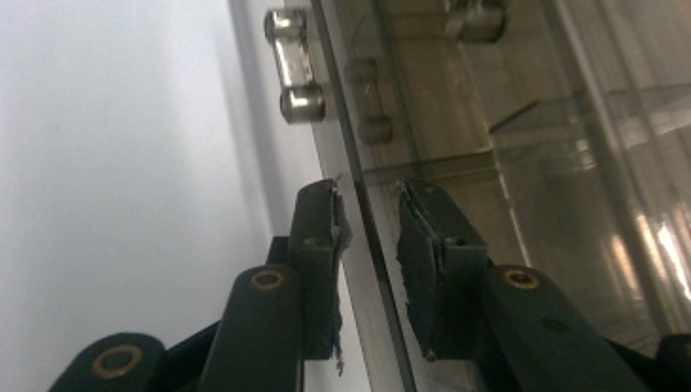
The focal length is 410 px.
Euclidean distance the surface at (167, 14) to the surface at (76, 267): 11 centimeters.
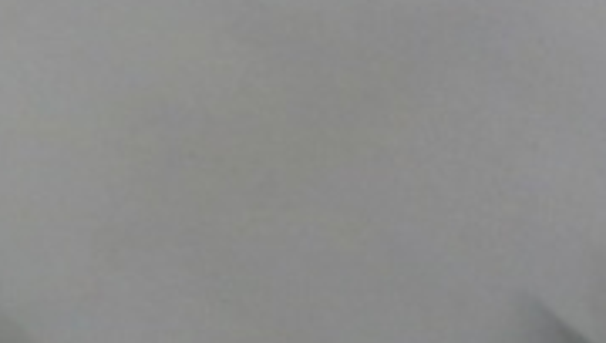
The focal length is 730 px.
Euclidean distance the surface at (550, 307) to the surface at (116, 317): 6 centimeters.
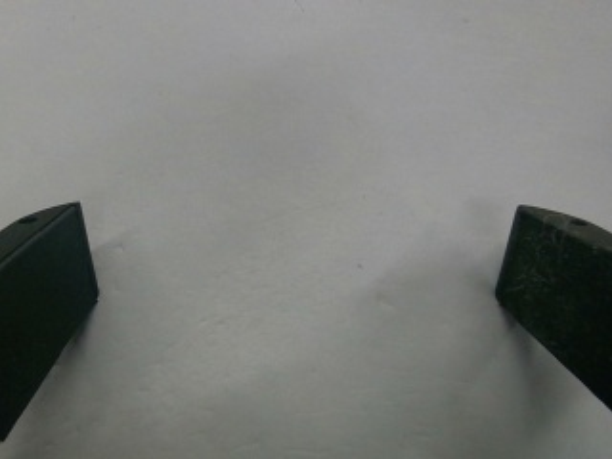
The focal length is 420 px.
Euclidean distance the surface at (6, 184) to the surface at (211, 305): 7 centimeters.
